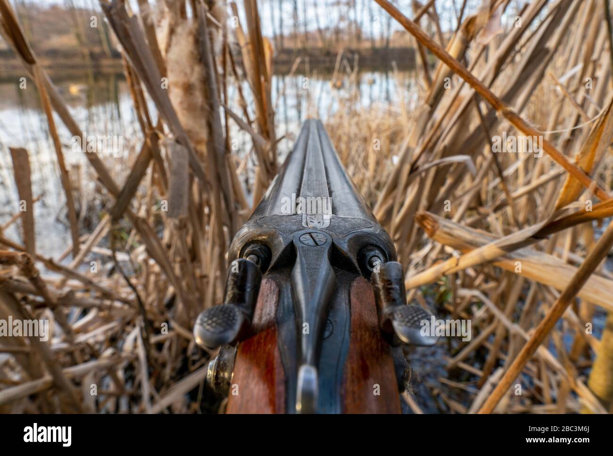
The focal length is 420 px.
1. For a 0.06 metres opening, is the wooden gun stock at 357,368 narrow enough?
Yes
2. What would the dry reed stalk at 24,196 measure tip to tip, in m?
Taking its longest dimension, the dry reed stalk at 24,196 measures about 0.09 metres.
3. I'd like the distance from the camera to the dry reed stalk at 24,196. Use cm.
Seen from the camera, the dry reed stalk at 24,196 lies at a depth of 36 centimetres.
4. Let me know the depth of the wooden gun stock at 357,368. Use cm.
The depth of the wooden gun stock at 357,368 is 13 centimetres.
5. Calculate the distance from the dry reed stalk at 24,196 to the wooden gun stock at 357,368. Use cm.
Taking depth into account, the dry reed stalk at 24,196 and the wooden gun stock at 357,368 are 35 centimetres apart.
